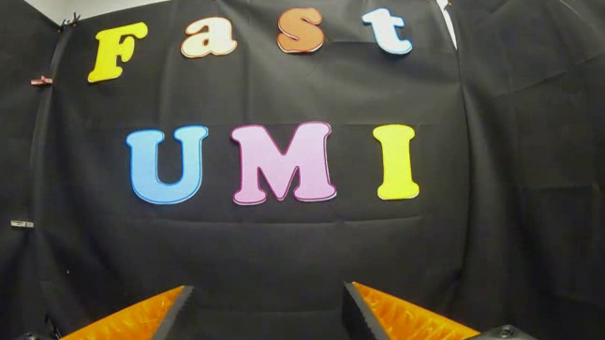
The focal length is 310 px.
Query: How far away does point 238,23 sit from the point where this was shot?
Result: 126.6 centimeters
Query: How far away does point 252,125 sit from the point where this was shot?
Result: 111.3 centimeters
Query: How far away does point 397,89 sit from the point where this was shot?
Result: 119.4 centimeters
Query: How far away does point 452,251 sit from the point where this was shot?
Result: 103.6 centimeters
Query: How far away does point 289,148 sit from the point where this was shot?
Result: 109.5 centimeters
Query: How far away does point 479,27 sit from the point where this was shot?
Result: 109.0 centimeters
